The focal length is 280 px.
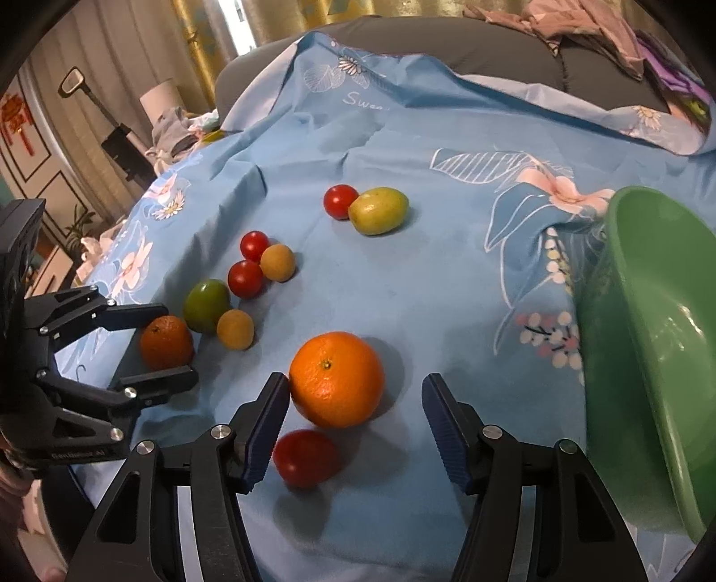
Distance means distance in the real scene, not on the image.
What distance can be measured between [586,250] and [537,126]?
281mm

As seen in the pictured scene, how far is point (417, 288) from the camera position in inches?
6.73

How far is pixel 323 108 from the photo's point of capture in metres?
0.39

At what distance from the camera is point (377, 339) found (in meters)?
0.16

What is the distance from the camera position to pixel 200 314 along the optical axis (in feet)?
0.55

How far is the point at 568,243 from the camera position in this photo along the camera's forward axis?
0.442ft

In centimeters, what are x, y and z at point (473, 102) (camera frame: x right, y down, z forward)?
(20.1, -35.1, 34.6)

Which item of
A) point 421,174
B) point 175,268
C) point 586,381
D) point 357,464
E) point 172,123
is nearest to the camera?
point 586,381

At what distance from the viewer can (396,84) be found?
34.7 centimetres

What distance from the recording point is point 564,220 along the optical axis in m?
0.14

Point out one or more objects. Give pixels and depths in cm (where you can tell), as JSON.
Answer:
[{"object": "red tomato", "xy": [304, 457], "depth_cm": 10.6}, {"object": "green bowl", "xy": [662, 340]}]

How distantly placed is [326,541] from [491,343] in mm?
130

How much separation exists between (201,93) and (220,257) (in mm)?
1202

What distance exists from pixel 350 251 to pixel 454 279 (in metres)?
0.08

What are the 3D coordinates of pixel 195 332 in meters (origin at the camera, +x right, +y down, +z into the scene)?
(-0.125, 0.020, 0.187)

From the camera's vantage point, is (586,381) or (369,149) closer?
(586,381)

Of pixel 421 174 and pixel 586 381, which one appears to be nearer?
pixel 586 381

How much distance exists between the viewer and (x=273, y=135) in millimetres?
380
